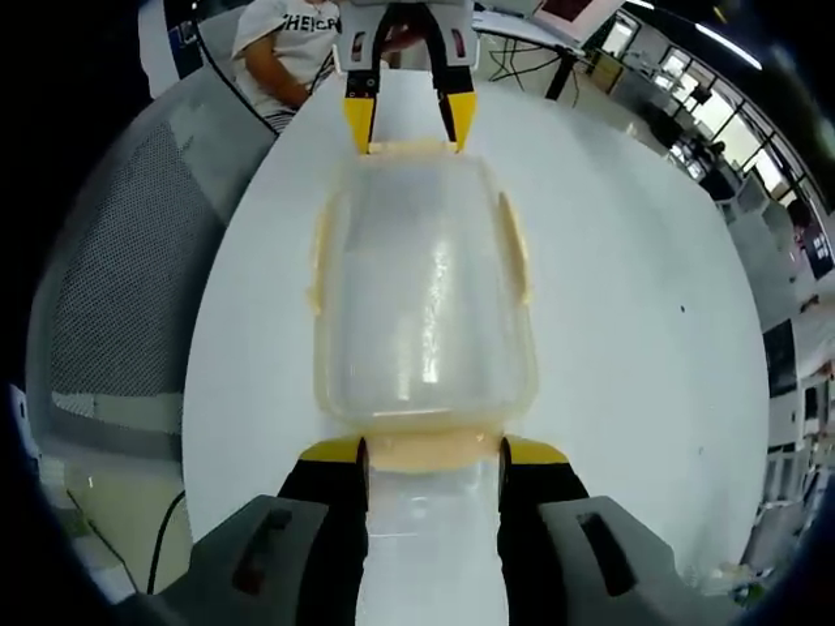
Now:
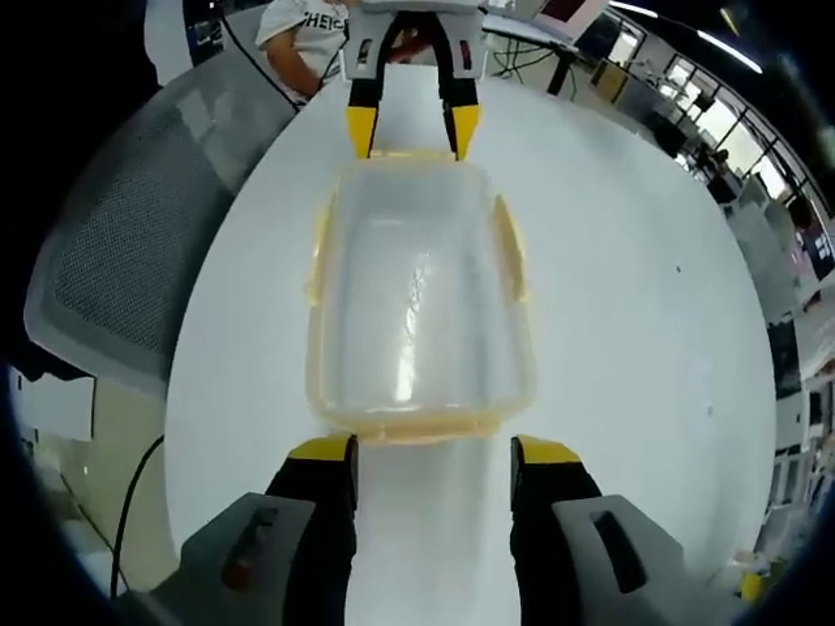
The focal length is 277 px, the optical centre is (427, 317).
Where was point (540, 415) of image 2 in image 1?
hidden
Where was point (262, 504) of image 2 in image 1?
on the gripper
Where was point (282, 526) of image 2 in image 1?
on the gripper
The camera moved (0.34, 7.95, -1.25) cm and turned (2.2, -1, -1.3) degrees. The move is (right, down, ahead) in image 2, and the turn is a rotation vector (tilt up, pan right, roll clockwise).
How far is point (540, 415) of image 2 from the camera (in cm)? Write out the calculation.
In image 1: hidden, so can't triangulate
Estimated depth: about 19.1 cm
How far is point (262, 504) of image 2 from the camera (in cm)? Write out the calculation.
In image 1: it moves with the camera, so can't triangulate
Estimated depth: about 4.8 cm
